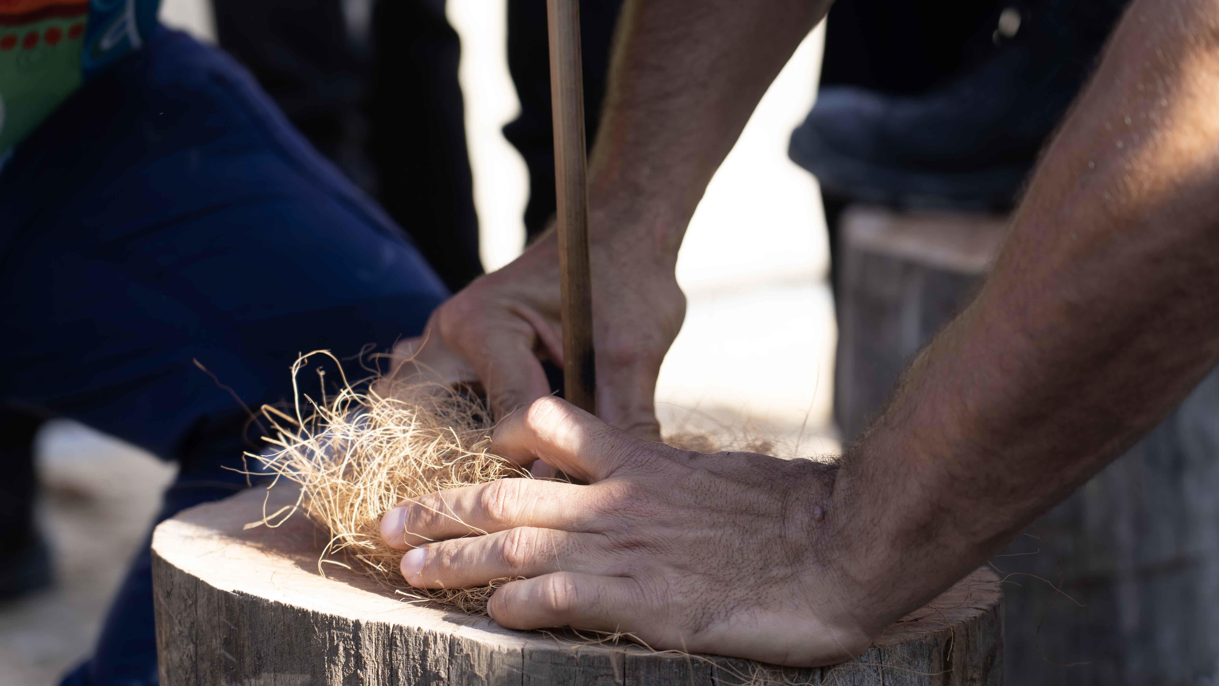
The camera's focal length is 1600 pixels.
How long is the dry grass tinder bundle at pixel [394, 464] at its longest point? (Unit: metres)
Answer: 0.190 meters.
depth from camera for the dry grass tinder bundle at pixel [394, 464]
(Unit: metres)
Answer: 0.573 meters.
